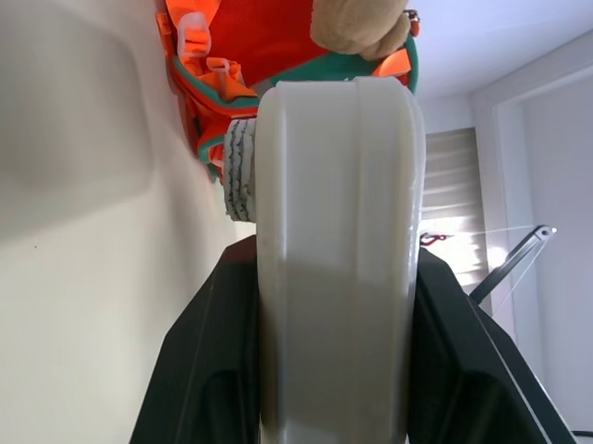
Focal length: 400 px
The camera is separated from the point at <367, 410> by 2.6 inches.
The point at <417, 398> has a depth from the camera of 2.6 inches.
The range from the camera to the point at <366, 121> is 2.5 inches.
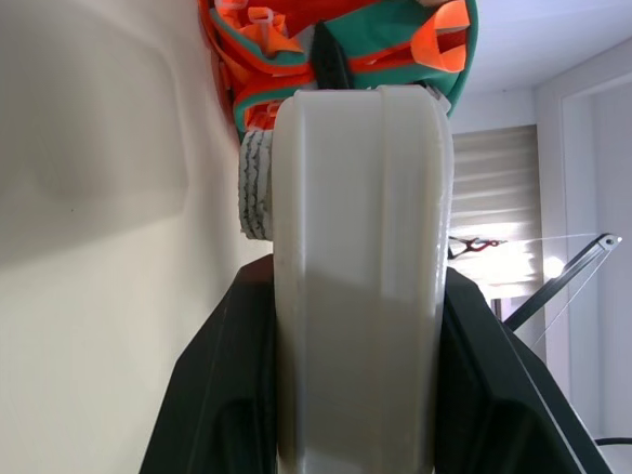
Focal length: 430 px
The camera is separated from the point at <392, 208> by 2.5 inches.
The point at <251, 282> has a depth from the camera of 3.0 inches.
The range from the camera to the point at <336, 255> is 2.6 inches.
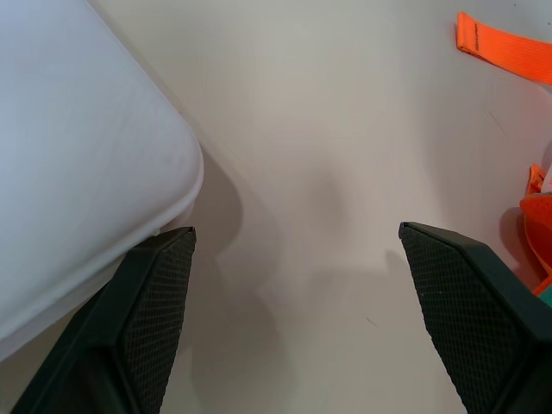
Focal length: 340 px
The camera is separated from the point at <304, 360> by 4.4 inches.
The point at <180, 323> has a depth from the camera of 3.2 inches.
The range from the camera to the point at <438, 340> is 3.2 inches.
